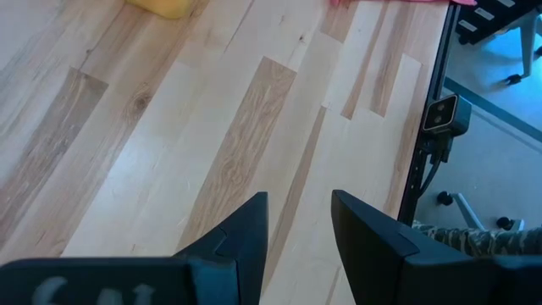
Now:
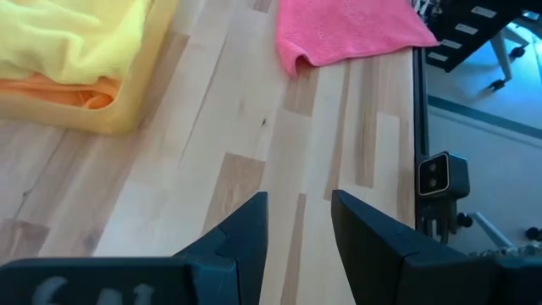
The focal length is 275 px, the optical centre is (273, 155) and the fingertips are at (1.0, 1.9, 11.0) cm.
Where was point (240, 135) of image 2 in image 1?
[278, 44]
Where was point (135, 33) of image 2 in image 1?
out of view
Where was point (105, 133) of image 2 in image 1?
[159, 13]
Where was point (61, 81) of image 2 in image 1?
out of view
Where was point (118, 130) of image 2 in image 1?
[171, 13]
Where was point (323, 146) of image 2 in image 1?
[349, 71]
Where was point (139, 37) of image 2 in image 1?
out of view
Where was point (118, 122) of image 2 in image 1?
[173, 6]
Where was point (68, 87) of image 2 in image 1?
out of view
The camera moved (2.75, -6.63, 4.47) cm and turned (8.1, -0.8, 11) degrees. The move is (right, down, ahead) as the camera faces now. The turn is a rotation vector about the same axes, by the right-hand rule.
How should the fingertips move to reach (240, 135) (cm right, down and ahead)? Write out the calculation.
Match in image 1: (278, 44)
Lens distortion: small
With the camera's turn undone = (278, 44) rotated by (-8.1, 0.8, -11) degrees = (265, 87)
Disparity in y = 87 - 135 = -48 px
Pixels from centre = 87 - 155 = -68 px
Depth = (focal length · move down - pixels from centre · move ahead) / disparity = (275 · (-6.63) - (-68) · 4.47) / (-48) = (-1823.25 - (-303.96)) / (-48) = -1519.29 / (-48) = 31.7 cm
Right of the camera = (x - centre x) · depth / focal length = (240 - 273) · 31.7 / 275 = -3.8 cm
Down from the camera = (y - centre y) · depth / focal length = (135 - 155) · 31.7 / 275 = -2.3 cm
From the fingertips = (right, down, depth) - fingertips = (-3.8, -2.3, 31.7) - (1.0, 1.9, 11.0) = (-4.8, -4.2, 20.7) cm
Is that point where the fingertips would close? no
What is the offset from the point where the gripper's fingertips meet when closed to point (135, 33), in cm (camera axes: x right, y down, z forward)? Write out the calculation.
Match in image 1: out of view, so can't triangulate
Depth ≈ 24.5 cm
Right of the camera ≈ -12.5 cm
Down from the camera ≈ -11.0 cm
From the fingertips = (right, down, depth) - fingertips = (-12.5, -11.0, 24.5) - (1.0, 1.9, 11.0) = (-13.5, -12.9, 13.5) cm
Is that point where the fingertips would close? no
